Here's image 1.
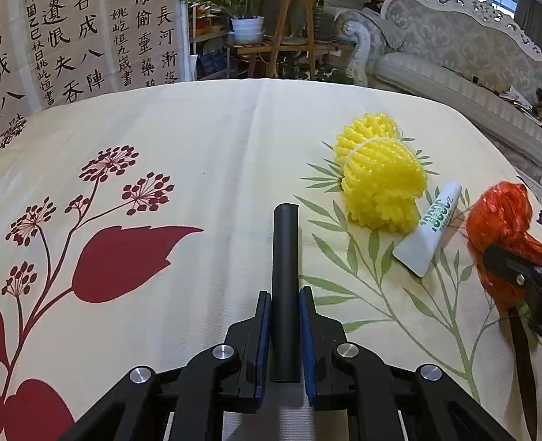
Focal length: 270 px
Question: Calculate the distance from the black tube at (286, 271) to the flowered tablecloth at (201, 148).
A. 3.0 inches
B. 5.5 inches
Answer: B.

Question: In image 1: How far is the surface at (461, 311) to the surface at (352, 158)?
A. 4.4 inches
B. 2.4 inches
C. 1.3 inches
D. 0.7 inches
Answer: A.

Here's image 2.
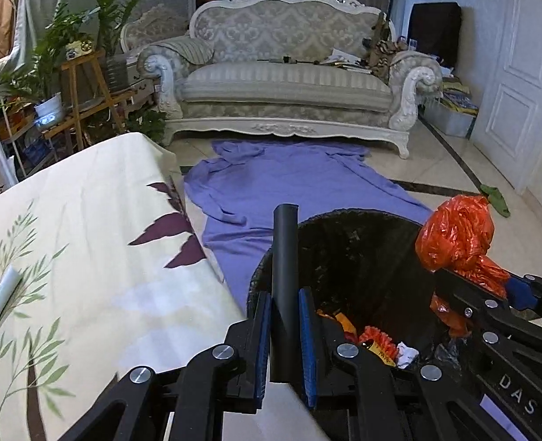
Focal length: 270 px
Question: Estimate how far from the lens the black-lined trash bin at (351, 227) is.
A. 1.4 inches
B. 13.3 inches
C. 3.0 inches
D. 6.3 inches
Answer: B.

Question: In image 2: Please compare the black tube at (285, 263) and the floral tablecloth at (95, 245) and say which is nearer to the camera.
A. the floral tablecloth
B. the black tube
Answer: B.

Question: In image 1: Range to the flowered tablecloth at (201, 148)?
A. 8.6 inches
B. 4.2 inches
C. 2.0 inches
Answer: A.

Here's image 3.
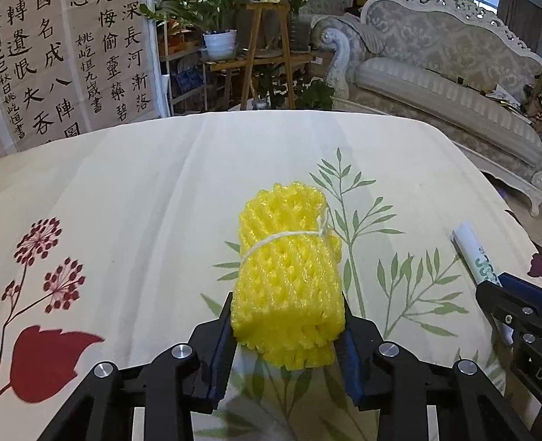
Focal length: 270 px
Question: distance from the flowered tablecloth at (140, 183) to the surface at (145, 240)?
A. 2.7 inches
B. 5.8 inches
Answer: A.

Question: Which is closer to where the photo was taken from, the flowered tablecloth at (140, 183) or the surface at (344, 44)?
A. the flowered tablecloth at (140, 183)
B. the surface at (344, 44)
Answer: A.

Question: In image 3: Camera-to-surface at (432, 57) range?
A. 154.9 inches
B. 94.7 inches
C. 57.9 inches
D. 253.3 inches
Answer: C.

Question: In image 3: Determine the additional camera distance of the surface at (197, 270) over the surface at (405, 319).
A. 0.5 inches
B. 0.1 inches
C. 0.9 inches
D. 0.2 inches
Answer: C.

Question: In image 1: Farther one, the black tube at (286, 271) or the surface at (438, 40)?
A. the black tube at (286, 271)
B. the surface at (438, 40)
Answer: B.

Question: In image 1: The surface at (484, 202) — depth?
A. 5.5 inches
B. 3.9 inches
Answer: A.

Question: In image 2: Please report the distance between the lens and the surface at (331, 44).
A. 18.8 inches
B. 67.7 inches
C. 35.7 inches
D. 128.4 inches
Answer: B.

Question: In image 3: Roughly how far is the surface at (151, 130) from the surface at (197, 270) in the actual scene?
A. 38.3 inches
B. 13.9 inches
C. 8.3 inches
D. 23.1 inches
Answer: C.

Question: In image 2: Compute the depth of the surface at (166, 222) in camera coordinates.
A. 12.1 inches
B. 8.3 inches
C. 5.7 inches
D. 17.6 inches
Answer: B.

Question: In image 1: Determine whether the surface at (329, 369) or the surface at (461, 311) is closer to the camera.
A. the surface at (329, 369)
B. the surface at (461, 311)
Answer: A.

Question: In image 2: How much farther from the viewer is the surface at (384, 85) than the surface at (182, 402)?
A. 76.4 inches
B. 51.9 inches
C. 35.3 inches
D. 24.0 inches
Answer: B.

